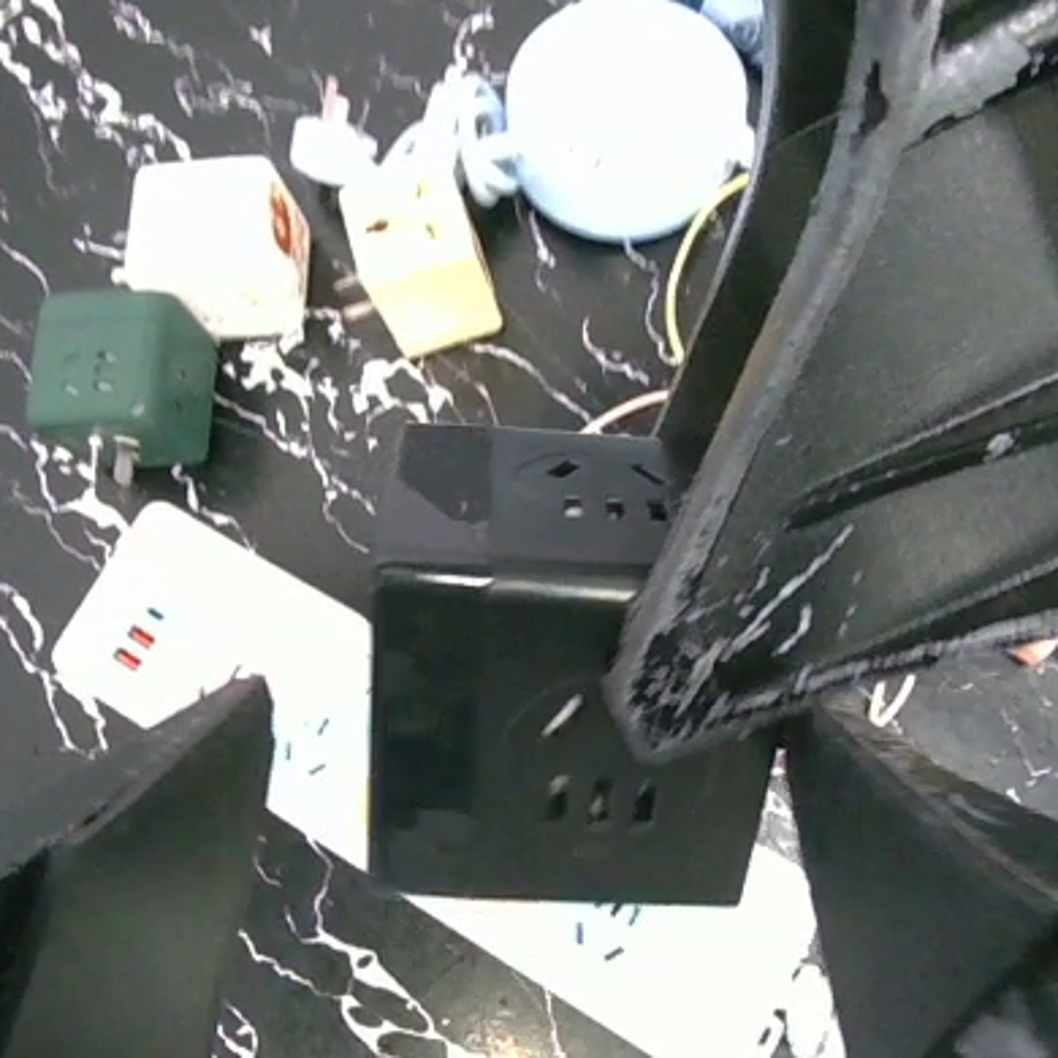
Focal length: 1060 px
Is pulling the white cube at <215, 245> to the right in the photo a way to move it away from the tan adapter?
No

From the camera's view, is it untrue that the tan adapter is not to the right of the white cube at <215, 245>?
Yes

